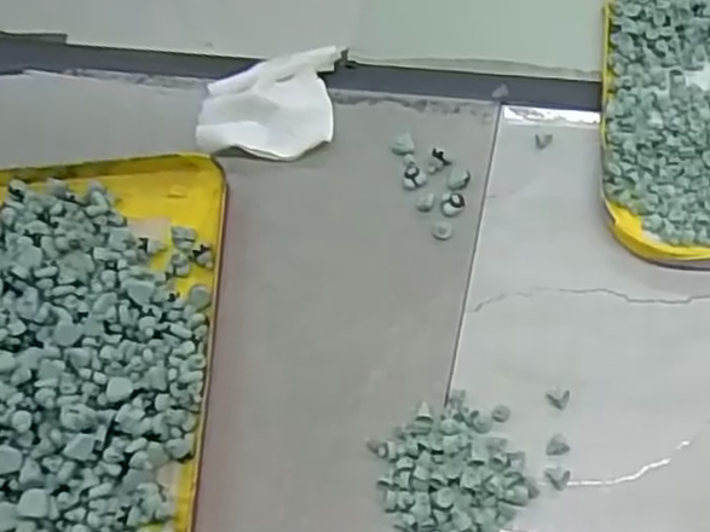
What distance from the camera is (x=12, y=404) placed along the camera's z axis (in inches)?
16.05

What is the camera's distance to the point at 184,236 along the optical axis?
0.448 metres

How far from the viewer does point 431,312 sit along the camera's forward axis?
406mm

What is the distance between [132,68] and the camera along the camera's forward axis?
526 millimetres

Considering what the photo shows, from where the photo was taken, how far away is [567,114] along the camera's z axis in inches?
17.50

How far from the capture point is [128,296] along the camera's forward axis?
0.429 m

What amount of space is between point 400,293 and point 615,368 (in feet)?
0.358

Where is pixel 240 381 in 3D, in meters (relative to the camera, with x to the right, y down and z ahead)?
(-0.051, 0.053, 0.408)

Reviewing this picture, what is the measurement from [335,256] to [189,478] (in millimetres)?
122

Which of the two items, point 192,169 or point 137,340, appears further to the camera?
point 192,169

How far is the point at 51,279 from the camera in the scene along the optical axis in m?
0.445

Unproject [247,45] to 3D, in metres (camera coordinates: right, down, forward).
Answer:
(-0.064, -0.138, 0.524)

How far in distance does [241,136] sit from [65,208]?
9.8 cm

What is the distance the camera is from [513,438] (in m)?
0.370

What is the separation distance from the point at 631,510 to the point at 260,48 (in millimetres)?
344

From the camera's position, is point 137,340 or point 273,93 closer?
point 137,340

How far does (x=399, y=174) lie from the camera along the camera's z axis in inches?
17.53

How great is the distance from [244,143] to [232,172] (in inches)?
0.76

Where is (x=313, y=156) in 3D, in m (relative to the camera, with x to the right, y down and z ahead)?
(-0.020, -0.061, 0.465)

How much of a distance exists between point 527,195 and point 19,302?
10.06 inches
